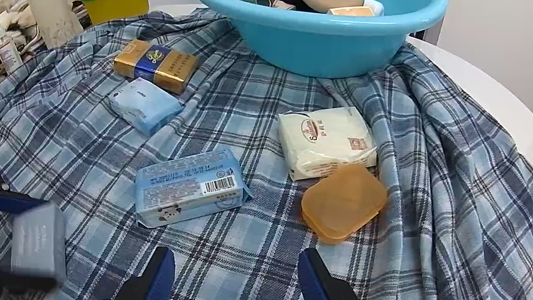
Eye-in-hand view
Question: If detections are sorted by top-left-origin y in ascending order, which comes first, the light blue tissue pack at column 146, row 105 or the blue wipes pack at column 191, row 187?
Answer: The light blue tissue pack.

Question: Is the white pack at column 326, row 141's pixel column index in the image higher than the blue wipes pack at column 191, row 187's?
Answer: Yes.

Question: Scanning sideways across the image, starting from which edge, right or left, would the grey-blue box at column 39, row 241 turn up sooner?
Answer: Left.

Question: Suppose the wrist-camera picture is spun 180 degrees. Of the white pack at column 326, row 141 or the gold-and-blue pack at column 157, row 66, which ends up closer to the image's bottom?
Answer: The gold-and-blue pack.

